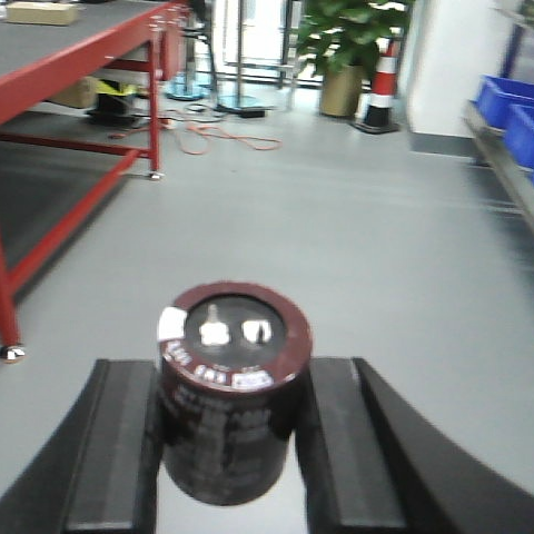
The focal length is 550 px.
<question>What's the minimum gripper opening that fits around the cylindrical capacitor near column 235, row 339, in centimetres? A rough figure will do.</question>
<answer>3</answer>
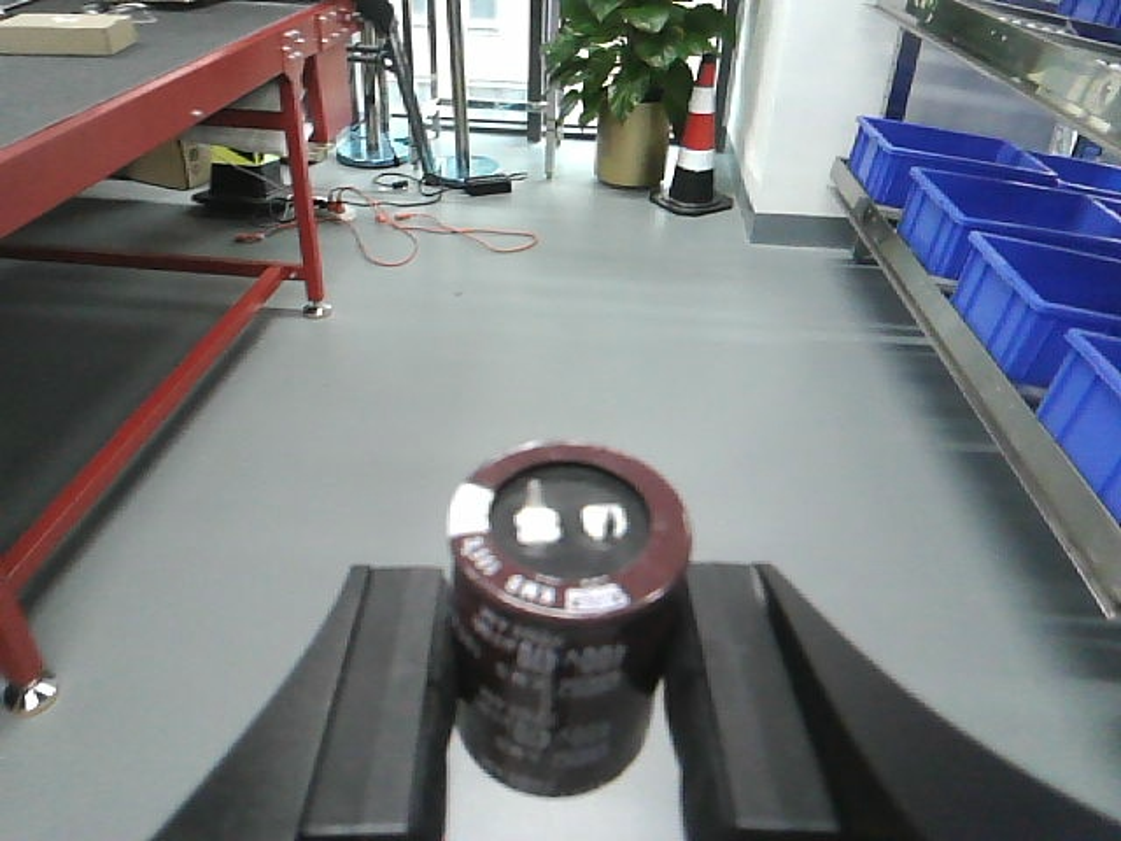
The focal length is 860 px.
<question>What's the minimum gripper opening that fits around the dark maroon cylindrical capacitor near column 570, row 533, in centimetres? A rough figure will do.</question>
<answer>3</answer>
